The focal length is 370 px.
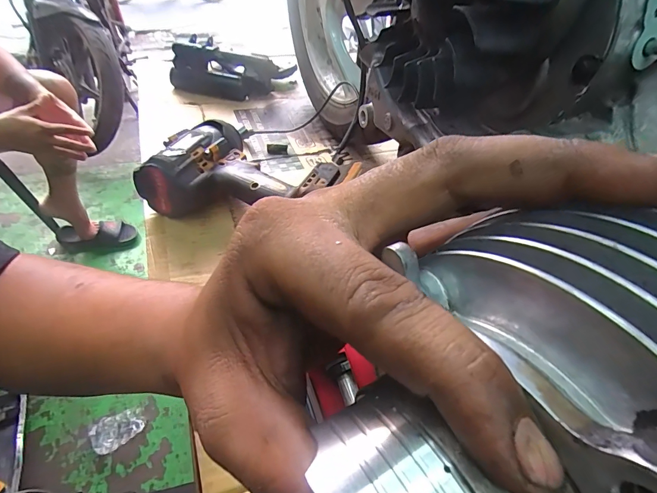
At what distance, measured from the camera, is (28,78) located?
3.048 ft

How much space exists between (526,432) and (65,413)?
1.20 metres

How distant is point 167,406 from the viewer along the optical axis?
3.160ft

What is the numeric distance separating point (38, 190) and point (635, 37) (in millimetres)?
2039

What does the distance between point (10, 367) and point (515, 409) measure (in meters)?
0.28

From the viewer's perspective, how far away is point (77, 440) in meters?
0.91

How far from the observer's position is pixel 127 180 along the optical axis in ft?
5.61

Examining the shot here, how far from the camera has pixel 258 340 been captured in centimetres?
10.7

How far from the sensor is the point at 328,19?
54.0 centimetres

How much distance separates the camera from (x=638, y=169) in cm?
8.4

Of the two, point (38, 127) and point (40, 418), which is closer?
point (38, 127)

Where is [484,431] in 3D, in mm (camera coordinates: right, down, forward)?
(27, 32, 66)

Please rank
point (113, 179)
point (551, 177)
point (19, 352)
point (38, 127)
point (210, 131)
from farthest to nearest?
point (113, 179) → point (38, 127) → point (210, 131) → point (19, 352) → point (551, 177)

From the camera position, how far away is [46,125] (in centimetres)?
80.5

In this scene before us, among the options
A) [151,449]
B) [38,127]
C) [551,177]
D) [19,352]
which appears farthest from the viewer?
[151,449]

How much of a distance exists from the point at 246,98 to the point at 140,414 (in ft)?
2.69

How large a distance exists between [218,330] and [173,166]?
349 mm

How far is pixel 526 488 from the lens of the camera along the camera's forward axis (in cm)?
6.4

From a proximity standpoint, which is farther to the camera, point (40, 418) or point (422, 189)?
point (40, 418)

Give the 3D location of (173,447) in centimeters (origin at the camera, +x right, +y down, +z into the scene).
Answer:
(-37.8, 48.8, 90.3)

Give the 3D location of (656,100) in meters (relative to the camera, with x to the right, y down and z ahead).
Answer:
(0.183, -0.082, 0.212)

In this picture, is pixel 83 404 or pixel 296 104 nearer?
pixel 296 104

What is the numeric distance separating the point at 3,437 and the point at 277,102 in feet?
3.36
